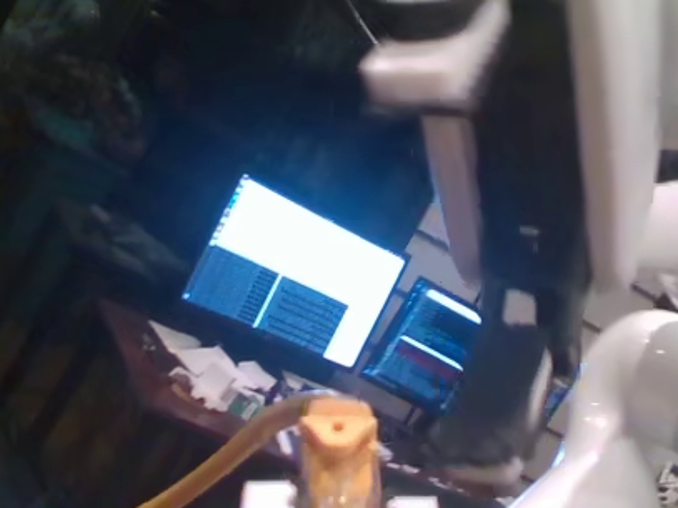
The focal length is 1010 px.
Between the point at <57, 260> and the point at <329, 155>, how far is it, in centimeters? Leave out the unit. Answer: 95
how far is it the point at <119, 310> to the point at <55, 79>
Use centimeters. Leave out the unit. Answer: 83
Nearer to camera: the point at <119, 310>, or the point at <329, 155>? Answer: point at <119, 310>
Estimate the camera's range to the point at <197, 317>. Use centimeters. Leave out the unit. Answer: 274
Quick one: depth of the point at <55, 79>, in centimeters? Leave out the unit. Answer: 308
distance from camera to the point at <120, 139>, in centimeters? Leave out the unit. Answer: 317
Camera-to-point at <57, 260> range, in centimeters? Leave out the unit. Answer: 307
